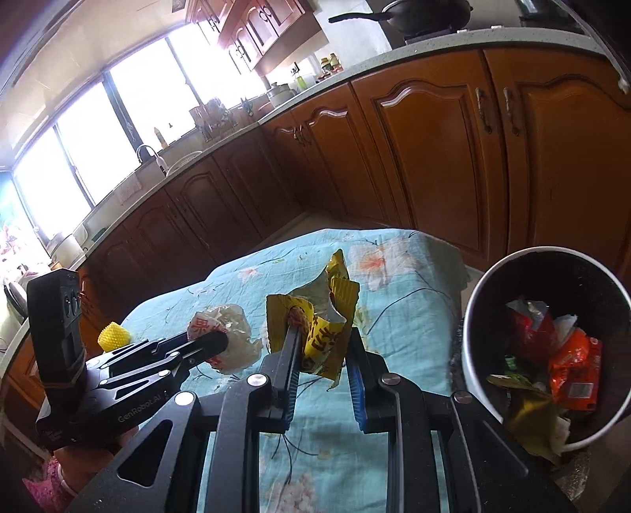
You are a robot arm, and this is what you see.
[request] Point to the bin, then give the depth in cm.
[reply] <473, 331>, 17.1 cm
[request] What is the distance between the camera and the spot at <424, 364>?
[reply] 18.6 cm
